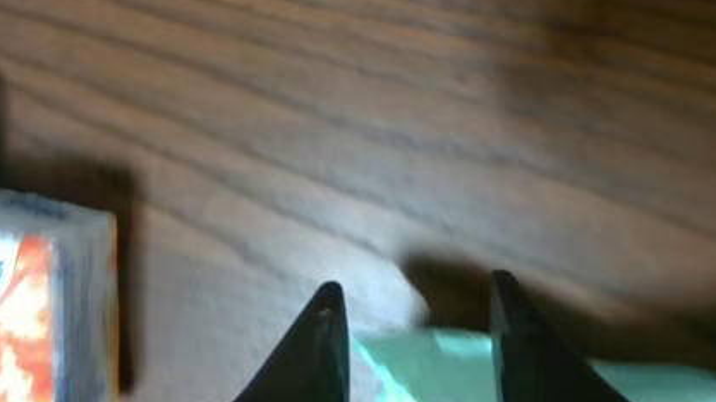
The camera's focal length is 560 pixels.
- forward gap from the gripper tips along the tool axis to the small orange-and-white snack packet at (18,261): 2 inches
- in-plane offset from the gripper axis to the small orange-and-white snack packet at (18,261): 4 inches to the left; 1 inch down
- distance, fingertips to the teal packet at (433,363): 2 inches
